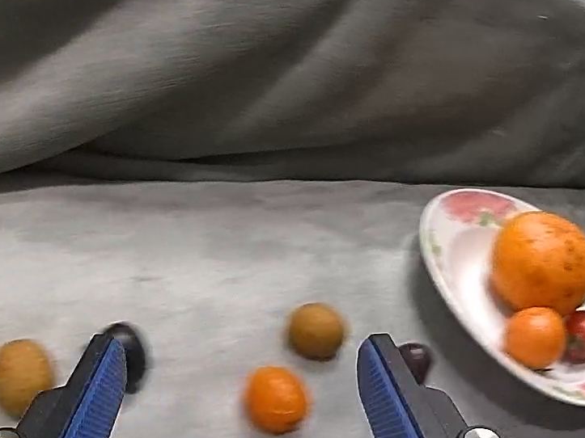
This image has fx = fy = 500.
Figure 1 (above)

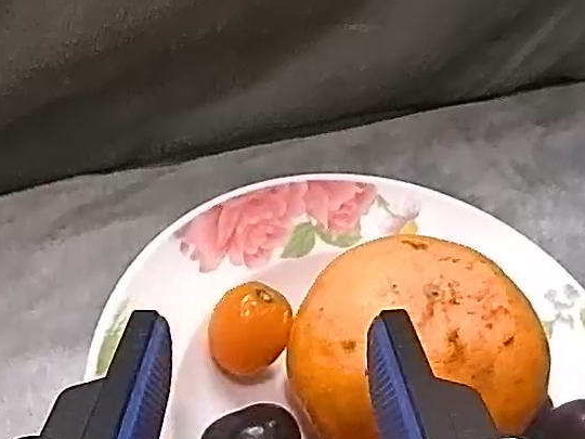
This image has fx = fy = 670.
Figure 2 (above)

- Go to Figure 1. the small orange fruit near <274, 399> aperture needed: 2.7 cm
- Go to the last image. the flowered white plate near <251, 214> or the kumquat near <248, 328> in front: The kumquat
